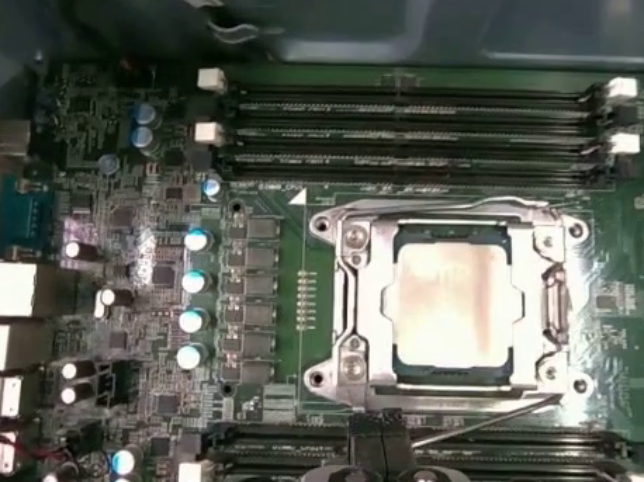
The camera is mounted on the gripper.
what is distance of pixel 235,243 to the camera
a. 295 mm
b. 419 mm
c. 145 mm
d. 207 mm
d. 207 mm
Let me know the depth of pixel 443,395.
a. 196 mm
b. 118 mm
a. 196 mm
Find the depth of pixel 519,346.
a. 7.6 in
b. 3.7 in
a. 7.6 in
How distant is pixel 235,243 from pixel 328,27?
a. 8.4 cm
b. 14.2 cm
a. 8.4 cm
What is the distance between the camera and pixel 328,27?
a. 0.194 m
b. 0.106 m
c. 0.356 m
a. 0.194 m
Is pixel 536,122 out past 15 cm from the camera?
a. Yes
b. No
a. Yes
